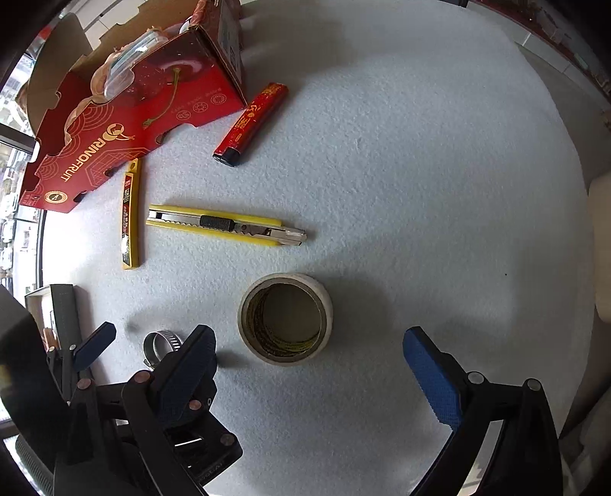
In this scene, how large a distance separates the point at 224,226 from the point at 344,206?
75 millimetres

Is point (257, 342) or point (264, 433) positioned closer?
point (257, 342)

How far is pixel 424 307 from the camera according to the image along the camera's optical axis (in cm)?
13.1

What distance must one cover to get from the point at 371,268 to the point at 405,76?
0.16m

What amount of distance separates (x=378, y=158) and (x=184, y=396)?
0.17m

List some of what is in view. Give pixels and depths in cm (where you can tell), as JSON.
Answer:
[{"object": "yellow utility knife", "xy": [225, 225], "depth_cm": 14.0}, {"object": "red fruit carton", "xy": [126, 111]}, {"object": "yellow blade case", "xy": [129, 219], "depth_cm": 15.2}, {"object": "red lighter", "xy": [250, 124], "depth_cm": 14.1}, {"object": "white tape roll", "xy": [285, 318], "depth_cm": 14.0}]

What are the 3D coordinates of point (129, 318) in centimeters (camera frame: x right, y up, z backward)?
(-16.0, -5.3, -16.1)

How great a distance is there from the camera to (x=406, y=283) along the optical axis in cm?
13.3

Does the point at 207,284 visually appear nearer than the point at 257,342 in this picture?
No

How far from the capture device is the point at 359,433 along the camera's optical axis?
0.431 ft

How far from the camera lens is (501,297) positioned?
12.3 centimetres

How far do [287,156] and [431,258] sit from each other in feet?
0.37

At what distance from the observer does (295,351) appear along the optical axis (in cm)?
12.1

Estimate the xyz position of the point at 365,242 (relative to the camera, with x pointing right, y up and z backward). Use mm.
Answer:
(34, 9, -137)

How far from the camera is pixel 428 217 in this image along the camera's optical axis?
0.435 feet

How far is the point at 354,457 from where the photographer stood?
130 millimetres

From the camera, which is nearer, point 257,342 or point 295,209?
point 257,342

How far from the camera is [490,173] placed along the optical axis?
0.13 m
